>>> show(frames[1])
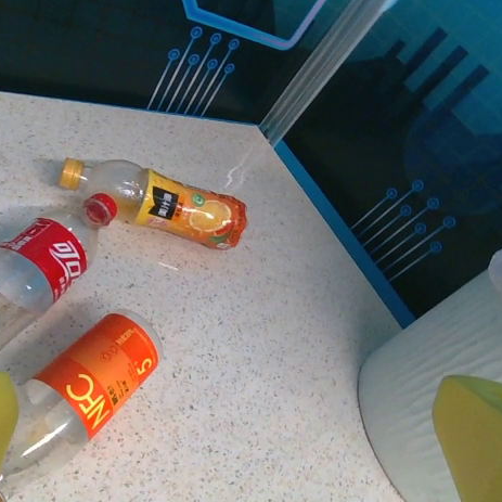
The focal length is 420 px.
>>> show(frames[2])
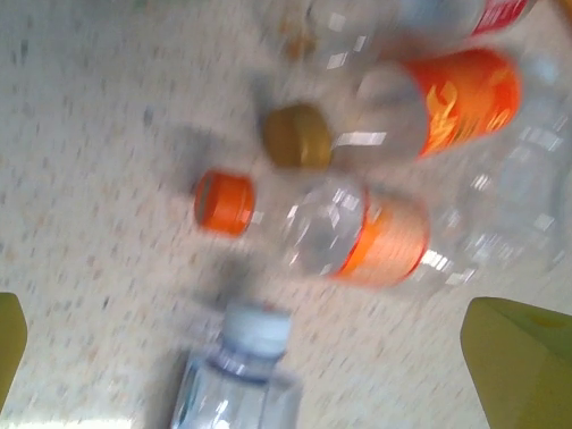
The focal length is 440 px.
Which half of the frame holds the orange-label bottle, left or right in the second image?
Right
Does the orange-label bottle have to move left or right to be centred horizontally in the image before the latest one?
Right
